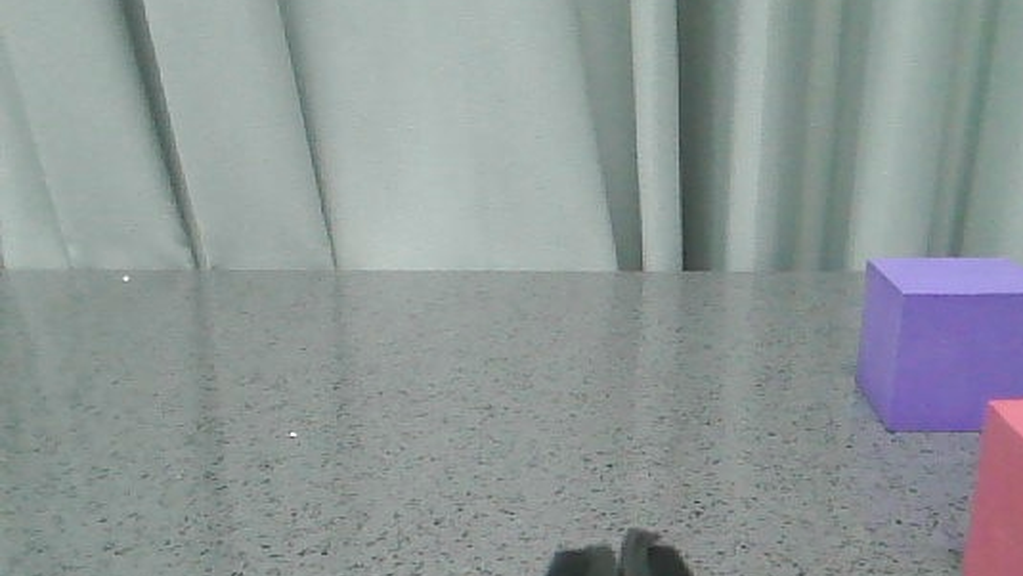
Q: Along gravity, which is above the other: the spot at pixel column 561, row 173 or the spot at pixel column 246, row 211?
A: the spot at pixel column 561, row 173
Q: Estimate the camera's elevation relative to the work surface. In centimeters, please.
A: 16.2 cm
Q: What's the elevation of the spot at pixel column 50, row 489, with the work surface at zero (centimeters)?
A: 0.0 cm
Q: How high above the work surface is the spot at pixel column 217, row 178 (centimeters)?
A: 6.3 cm
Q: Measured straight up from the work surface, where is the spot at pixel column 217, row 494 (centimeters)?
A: 0.0 cm
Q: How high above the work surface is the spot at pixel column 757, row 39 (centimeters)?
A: 14.6 cm
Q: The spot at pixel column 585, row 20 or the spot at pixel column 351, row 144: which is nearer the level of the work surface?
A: the spot at pixel column 351, row 144
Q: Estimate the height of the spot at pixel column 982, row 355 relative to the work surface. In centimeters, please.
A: 3.4 cm
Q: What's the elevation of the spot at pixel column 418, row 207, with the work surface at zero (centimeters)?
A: 4.2 cm
